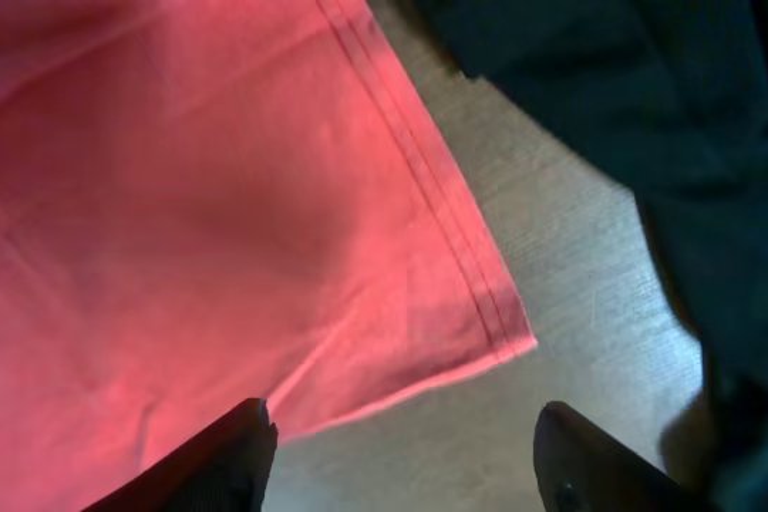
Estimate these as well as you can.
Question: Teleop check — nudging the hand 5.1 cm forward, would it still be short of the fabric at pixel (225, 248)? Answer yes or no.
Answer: Yes

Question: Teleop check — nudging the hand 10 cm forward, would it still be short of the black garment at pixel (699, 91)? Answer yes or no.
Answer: No

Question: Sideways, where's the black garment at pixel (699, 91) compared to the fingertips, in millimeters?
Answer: 90 mm right

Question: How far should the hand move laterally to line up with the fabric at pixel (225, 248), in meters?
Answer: 0.069 m left

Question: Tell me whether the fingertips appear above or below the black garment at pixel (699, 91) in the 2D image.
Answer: Below

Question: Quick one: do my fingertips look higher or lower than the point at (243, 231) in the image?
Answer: Lower

